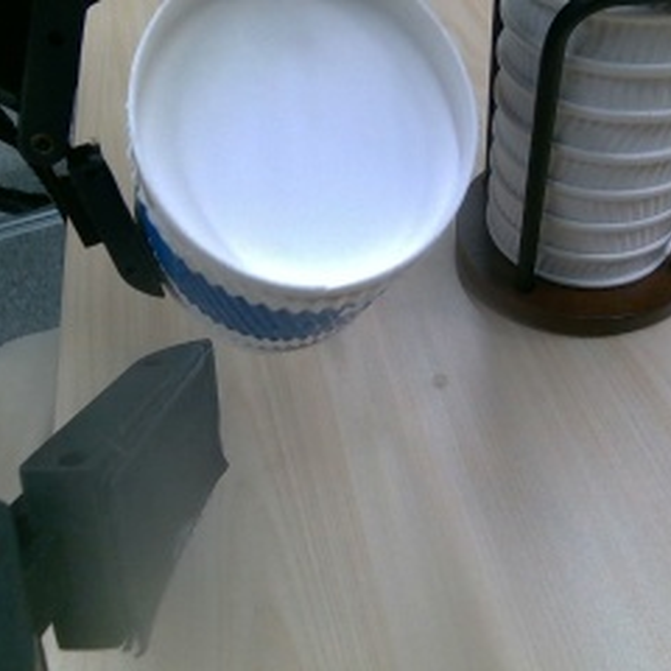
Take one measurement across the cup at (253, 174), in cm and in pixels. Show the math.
Real size: about 5.1 cm
Endpoints: (135, 174), (471, 174)
Size in pixels = 471 - 135 = 336 px
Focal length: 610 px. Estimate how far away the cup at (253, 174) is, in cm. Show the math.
Depth = focal length * real size / size in pixels = 610 * 5.1 / 336 = 9.3 cm
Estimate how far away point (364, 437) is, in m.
0.224
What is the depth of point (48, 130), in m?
0.136
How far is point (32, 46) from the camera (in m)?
0.127
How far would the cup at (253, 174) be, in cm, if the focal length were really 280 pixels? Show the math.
Depth = focal length * real size / size in pixels = 280 * 5.1 / 336 = 4.2 cm
